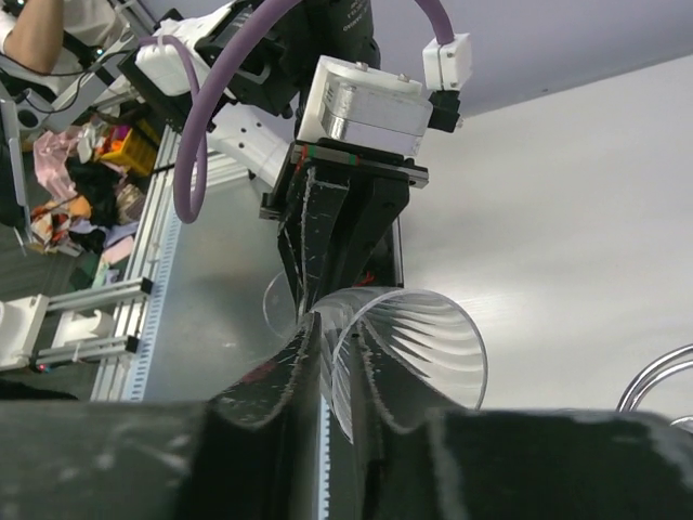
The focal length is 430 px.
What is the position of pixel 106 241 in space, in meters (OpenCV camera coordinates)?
(-1.269, -0.119, 2.229)

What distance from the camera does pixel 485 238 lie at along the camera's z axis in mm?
626

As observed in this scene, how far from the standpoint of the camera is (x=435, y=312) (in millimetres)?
142

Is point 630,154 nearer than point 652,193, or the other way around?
point 652,193

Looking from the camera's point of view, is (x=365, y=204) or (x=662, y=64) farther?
(x=662, y=64)

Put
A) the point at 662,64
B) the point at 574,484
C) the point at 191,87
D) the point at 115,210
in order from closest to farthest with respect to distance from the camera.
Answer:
the point at 574,484 → the point at 191,87 → the point at 662,64 → the point at 115,210

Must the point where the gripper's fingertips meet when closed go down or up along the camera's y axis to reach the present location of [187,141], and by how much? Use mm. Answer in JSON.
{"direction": "up", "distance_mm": 70}

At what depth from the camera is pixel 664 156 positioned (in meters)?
0.581

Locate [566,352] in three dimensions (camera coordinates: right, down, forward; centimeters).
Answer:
(27.1, 10.9, 51.8)

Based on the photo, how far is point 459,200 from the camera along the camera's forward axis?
26.51 inches

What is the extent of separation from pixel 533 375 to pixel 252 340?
0.423 metres

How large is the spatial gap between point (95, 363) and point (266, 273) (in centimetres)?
38.6

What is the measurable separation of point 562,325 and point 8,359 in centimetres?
98.8

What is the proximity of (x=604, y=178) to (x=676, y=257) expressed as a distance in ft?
0.475

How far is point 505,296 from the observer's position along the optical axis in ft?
1.893

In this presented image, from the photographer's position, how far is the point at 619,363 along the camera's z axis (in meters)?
0.491

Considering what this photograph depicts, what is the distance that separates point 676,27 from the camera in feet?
2.162

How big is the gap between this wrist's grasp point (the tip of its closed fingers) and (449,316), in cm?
3.9

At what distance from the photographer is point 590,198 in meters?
0.595

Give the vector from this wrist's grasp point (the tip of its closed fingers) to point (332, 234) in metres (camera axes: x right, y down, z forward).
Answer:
(-0.005, -0.038, 0.115)

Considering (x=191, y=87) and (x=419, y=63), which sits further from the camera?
(x=419, y=63)

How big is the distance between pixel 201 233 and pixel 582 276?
2.245 feet

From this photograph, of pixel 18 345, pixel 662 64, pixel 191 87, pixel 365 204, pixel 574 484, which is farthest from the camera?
pixel 18 345

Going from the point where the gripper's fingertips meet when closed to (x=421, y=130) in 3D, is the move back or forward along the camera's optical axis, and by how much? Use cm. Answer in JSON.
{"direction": "forward", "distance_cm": 2.9}

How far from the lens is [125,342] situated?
76.5cm

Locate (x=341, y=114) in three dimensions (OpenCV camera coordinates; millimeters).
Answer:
(-2, -61, 172)

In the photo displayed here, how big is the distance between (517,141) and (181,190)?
622mm
